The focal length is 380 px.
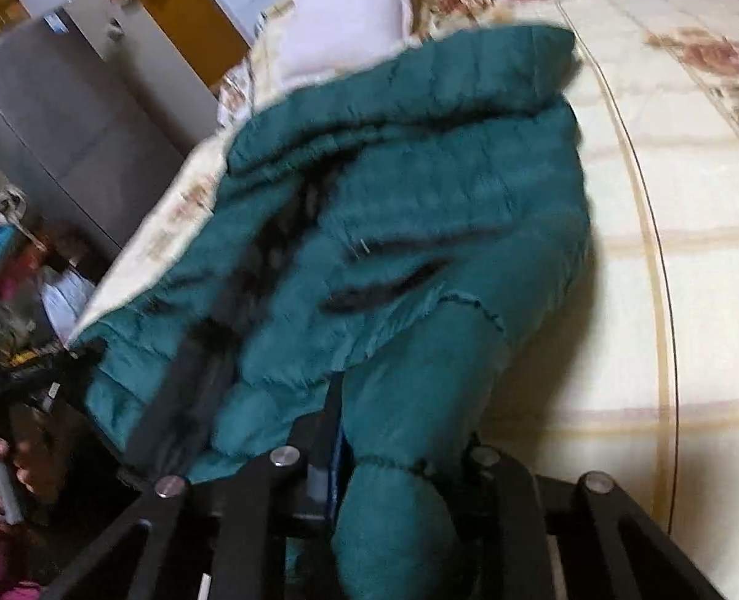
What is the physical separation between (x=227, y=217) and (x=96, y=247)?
1312 millimetres

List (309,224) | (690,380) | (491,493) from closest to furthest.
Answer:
(491,493) → (690,380) → (309,224)

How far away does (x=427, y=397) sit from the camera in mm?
88

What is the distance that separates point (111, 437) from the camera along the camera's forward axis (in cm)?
24.2

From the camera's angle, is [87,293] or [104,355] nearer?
[104,355]

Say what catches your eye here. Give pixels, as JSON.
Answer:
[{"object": "grey cabinet", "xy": [56, 130]}]

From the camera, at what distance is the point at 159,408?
0.220 meters

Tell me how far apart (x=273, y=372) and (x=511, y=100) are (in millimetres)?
257

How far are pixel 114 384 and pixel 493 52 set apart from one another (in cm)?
44.5

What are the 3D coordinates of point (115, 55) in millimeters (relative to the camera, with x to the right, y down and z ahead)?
(-1335, -1254, 1313)

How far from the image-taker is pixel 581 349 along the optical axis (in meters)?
0.152

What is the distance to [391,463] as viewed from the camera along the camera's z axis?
7.5cm

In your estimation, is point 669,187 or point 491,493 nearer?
point 491,493

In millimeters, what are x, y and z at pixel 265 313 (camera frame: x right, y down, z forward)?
(-69, 9, 243)

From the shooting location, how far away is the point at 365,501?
0.068 m

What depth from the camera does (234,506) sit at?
0.206 feet

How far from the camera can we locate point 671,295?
0.451 ft

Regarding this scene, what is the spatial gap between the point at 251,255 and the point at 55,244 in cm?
150.6
